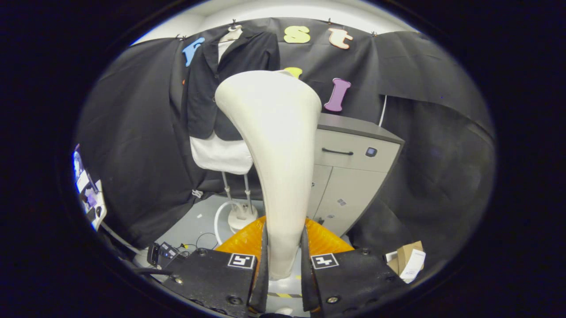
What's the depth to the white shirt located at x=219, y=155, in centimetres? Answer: Its depth is about 61.2 cm.
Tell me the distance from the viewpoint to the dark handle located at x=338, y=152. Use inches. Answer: About 19.5 in from the camera.
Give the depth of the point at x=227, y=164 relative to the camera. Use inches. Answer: Looks like 25.3 in.
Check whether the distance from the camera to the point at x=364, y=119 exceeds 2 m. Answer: No.
